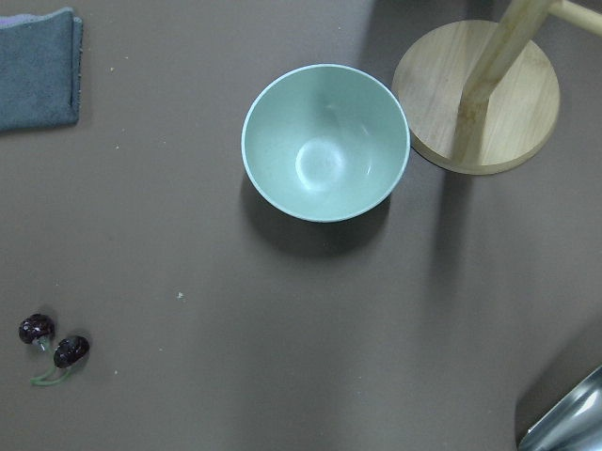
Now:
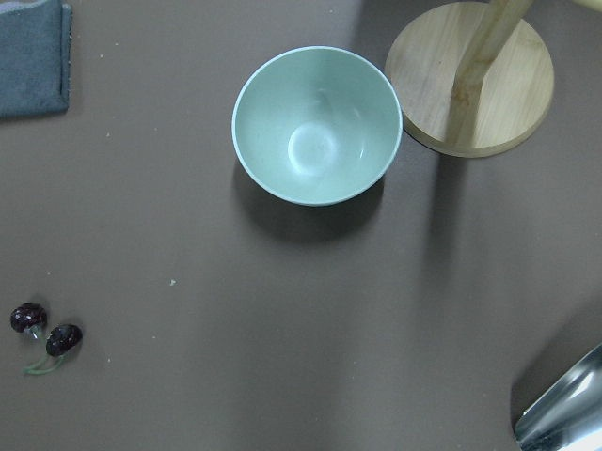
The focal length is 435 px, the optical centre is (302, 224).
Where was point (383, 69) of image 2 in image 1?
[390, 85]
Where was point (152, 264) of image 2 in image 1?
[160, 277]
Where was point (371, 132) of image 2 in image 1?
[378, 149]
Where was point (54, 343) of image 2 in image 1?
[61, 354]
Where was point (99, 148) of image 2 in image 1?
[108, 161]
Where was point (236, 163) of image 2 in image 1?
[244, 177]
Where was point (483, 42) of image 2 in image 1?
[491, 63]
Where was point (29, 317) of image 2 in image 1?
[37, 328]
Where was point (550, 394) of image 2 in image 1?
[555, 412]
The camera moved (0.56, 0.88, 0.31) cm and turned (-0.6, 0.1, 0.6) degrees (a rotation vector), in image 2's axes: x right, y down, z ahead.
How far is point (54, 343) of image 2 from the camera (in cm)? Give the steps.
Match in image 1: (61, 354)
Lens distortion: small
With the camera's turn undone = (61, 354) rotated by (0.6, -0.1, -0.6) degrees = (62, 352)
Shift in y = 352 - 343 = 9 px, too small to triangulate
Depth by eye: about 35.6 cm
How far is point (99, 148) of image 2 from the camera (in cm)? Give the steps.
Match in image 1: (108, 161)
Lens distortion: small
With the camera's turn undone = (108, 161) rotated by (0.6, -0.1, -0.6) degrees = (106, 158)
Shift in y = 158 - 148 = 10 px
Pixels from centre = 158 - 224 = -66 px
Depth = (focal length * move down - pixels from centre * move ahead) / shift = (435 * 0.88 - (-66) * 0.31) / 10 = (382.8 - (-20.46)) / 10 = 403.26 / 10 = 40.3 cm
